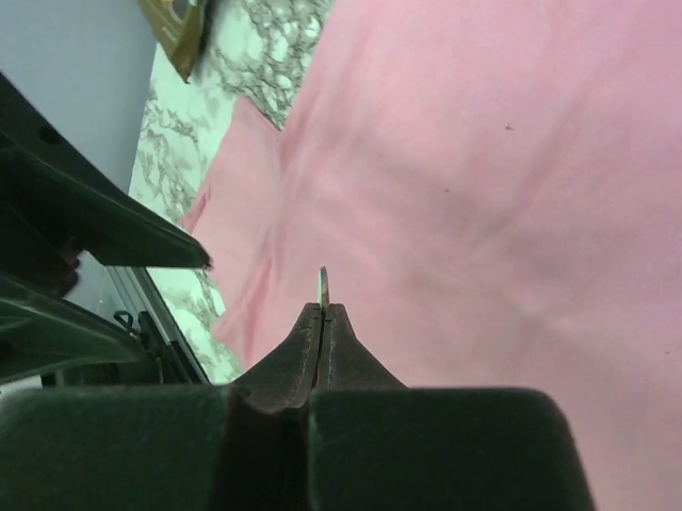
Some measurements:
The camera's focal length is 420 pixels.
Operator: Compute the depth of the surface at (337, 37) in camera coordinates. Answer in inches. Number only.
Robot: 12.5
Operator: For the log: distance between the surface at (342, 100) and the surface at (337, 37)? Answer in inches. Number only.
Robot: 1.9
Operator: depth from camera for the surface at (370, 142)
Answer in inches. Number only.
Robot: 11.8
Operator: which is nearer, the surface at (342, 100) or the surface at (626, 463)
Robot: surface at (626, 463)
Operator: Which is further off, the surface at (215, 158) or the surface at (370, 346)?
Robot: surface at (215, 158)
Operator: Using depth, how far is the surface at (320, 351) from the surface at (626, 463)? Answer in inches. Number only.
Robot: 7.1
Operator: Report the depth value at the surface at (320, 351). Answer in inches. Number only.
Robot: 3.9
